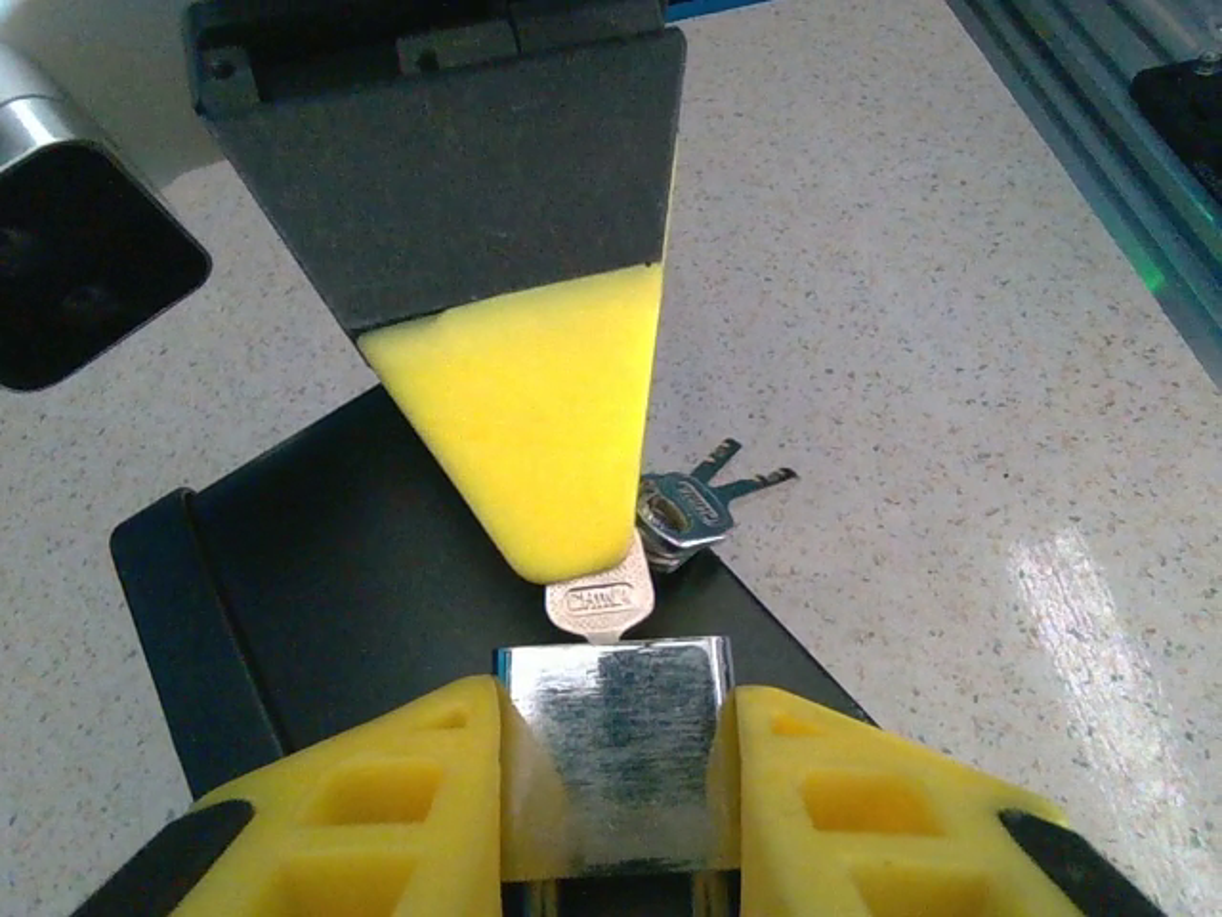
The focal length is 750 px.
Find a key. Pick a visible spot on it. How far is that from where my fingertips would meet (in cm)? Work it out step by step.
Where the fingertips would meet: pixel (621, 730), depth ≈ 9.3 cm
Key: pixel (596, 606), depth ≈ 9.6 cm
Forward = object depth − fingertip depth = 9.6 − 9.3 = 0.3 cm
Right of the fingertips ≈ -0.3 cm
Down from the fingertips ≈ -1.5 cm
Total distance = √(forward² + right² + down²) = √(0.3² + (-0.3)² + (-1.5)²) = 1.6 cm
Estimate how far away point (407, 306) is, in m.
0.081
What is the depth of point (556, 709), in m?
0.086
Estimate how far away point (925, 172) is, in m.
0.409
